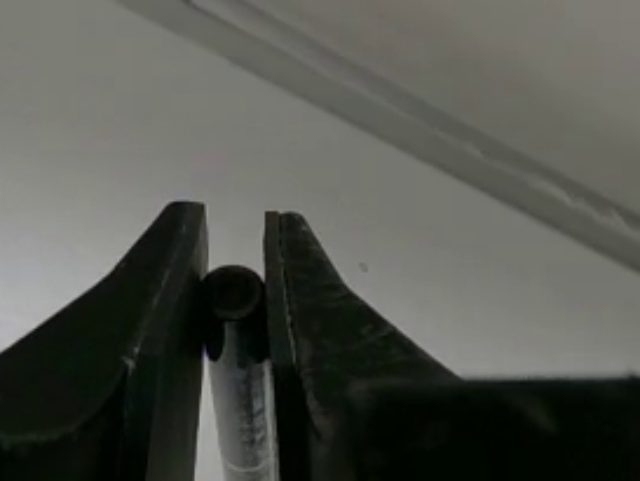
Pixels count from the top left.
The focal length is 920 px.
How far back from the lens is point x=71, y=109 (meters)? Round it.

The camera is 0.44m from point x=71, y=109.

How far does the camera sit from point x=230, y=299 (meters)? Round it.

Approximately 0.12m.

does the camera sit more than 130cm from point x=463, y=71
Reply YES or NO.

NO

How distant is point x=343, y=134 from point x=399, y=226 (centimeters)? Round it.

Estimated: 7cm.

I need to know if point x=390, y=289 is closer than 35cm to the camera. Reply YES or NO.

NO

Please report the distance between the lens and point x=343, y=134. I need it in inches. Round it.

That's 22in.

